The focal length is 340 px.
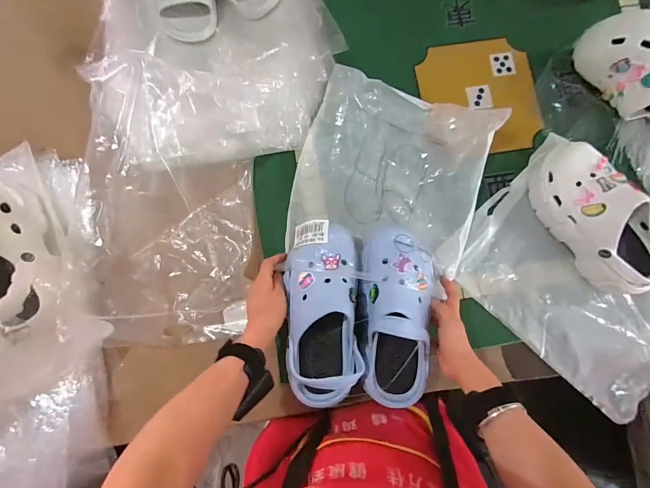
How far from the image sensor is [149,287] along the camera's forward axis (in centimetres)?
55.9

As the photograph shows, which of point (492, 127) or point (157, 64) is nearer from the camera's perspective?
point (157, 64)

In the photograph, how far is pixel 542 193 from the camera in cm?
57.2

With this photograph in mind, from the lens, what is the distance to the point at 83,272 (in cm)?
52.8

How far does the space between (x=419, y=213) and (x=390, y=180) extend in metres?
0.07

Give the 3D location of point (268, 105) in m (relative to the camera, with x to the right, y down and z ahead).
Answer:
(-0.091, -0.221, 0.544)

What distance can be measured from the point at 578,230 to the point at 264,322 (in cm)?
50.7

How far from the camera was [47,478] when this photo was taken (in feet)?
1.65

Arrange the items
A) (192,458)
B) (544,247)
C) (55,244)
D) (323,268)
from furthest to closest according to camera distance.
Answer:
(544,247) > (55,244) > (323,268) > (192,458)

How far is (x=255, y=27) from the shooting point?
55.7 centimetres

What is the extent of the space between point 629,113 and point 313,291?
655 millimetres

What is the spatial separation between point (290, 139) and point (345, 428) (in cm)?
47.2

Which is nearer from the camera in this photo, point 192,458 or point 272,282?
point 192,458

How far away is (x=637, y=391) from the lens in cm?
56.7

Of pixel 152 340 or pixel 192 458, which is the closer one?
pixel 192 458

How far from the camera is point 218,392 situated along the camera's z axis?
1.163 ft

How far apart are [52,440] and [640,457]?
1.24 m

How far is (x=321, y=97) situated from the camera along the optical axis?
1.980 ft

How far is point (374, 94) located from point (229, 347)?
47.8cm

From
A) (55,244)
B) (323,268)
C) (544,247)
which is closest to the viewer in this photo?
(323,268)

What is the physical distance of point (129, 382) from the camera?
530 millimetres

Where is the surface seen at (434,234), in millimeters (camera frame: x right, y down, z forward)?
(185, -17, 577)

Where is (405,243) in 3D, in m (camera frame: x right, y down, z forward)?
(0.117, -0.001, 0.497)
